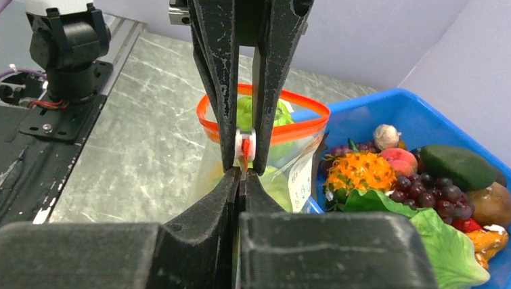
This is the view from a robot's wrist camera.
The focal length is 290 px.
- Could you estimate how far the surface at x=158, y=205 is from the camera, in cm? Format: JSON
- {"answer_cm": 39}
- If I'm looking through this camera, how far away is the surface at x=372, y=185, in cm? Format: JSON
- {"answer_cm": 39}
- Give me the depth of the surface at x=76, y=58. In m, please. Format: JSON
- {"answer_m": 0.38}
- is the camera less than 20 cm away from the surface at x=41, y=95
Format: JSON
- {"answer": false}
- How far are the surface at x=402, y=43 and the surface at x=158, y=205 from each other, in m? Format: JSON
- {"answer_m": 0.71}
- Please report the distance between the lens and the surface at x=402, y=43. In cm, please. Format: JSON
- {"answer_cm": 75}
